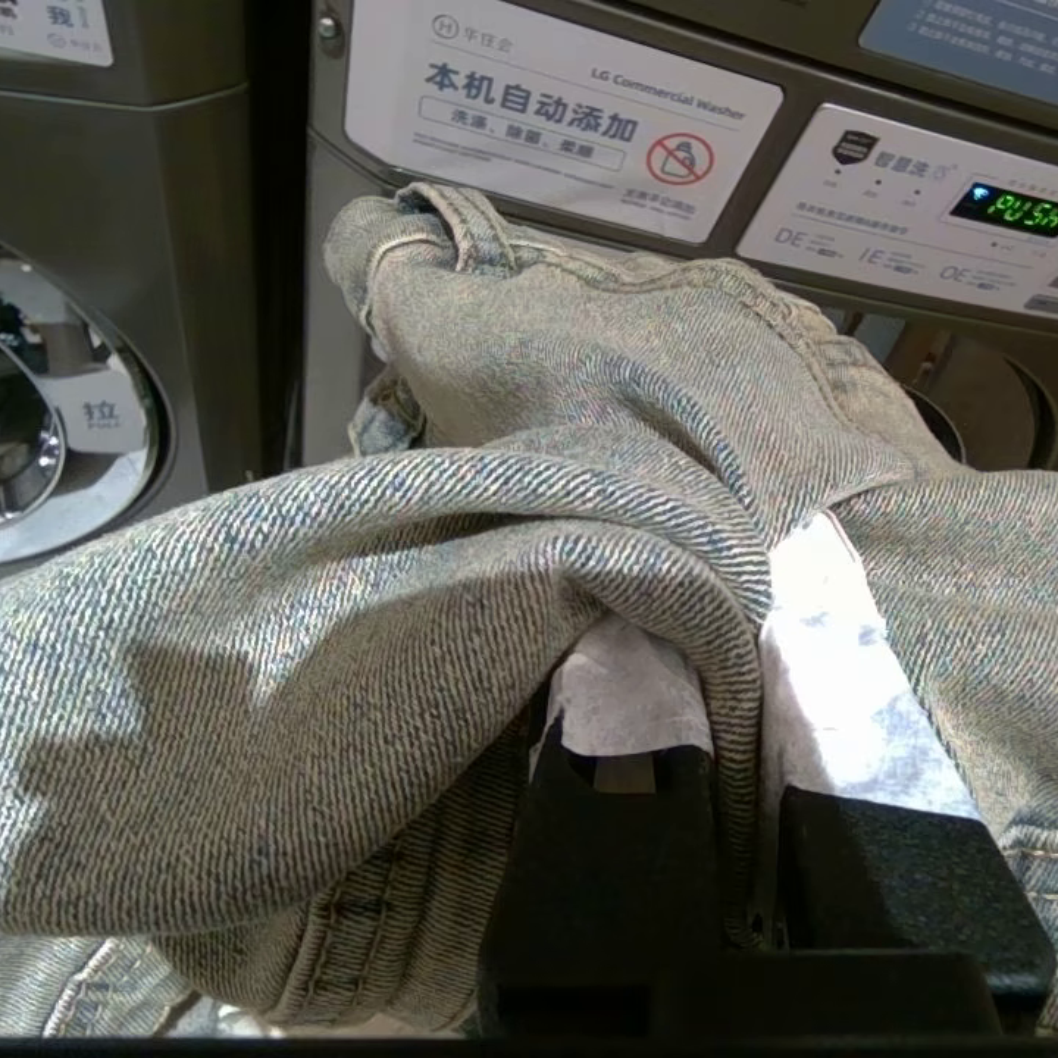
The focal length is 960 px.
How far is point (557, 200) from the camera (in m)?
0.50
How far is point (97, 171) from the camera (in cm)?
49.8
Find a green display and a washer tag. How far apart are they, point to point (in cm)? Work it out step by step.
Green display: pixel (998, 207), depth ≈ 50.7 cm
Washer tag: pixel (509, 100), depth ≈ 44.5 cm
Gap in the image plane ≈ 25.4 cm
Depth gap = 50.7 - 44.5 = 6.2 cm
Distance = √(gap in the image plane² + depth gap²) = √(25.4² + 6.2²) = 26.1 cm
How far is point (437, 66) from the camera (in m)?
0.43
